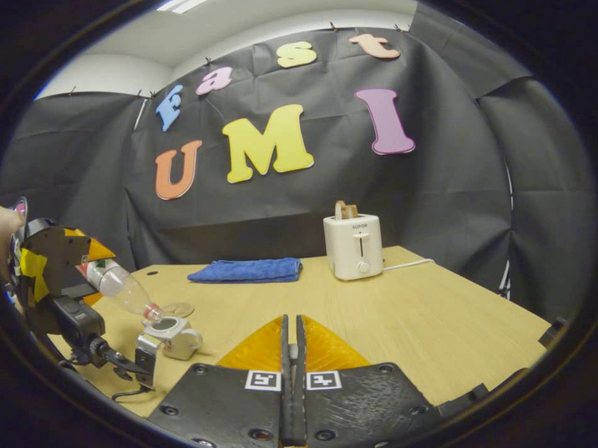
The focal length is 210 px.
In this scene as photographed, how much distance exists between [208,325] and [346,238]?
367 millimetres

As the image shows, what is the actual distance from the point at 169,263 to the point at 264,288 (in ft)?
2.243

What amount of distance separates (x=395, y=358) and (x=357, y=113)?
78.0 cm

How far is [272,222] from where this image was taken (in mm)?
742

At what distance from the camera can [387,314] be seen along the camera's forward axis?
289mm

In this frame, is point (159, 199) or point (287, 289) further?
point (159, 199)

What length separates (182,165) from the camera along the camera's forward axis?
0.861 meters

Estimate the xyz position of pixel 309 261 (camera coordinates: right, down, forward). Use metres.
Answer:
(0.038, 0.149, 0.702)

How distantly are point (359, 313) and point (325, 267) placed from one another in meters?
0.310

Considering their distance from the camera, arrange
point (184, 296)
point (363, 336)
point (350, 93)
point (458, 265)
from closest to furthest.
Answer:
point (363, 336) < point (184, 296) < point (458, 265) < point (350, 93)

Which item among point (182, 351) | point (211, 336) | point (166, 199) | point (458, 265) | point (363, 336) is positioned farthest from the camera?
point (166, 199)

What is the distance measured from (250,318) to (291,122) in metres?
0.755

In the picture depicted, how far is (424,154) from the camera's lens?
560 mm

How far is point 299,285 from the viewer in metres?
0.499

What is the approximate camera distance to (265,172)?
75.4 cm

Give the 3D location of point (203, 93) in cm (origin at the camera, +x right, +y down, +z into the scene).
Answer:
(-54.2, -86.2, 84.1)

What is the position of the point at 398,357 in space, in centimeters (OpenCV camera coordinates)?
(12.5, 18.7, 17.7)

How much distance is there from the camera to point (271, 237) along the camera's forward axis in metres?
0.752

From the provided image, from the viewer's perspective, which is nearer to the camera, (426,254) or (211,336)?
(211,336)

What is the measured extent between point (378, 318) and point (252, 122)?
2.915 feet

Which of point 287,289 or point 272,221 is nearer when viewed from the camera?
point 287,289

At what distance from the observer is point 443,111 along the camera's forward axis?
0.498 metres

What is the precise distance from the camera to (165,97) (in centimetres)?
92.7
